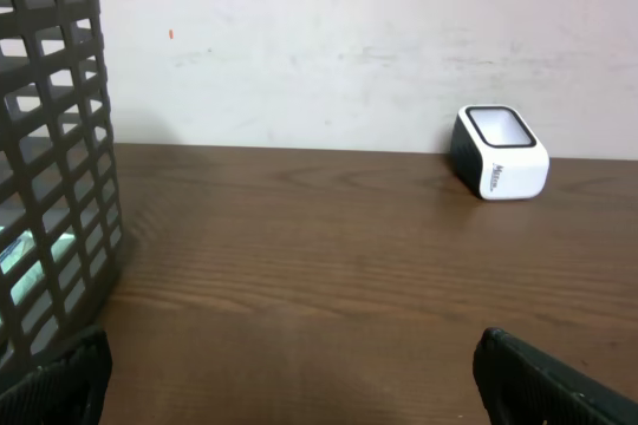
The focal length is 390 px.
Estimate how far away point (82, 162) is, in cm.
24.0
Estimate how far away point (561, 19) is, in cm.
50.3
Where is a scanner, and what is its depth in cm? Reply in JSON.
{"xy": [501, 154], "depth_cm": 46.0}
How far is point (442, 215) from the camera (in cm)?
45.5
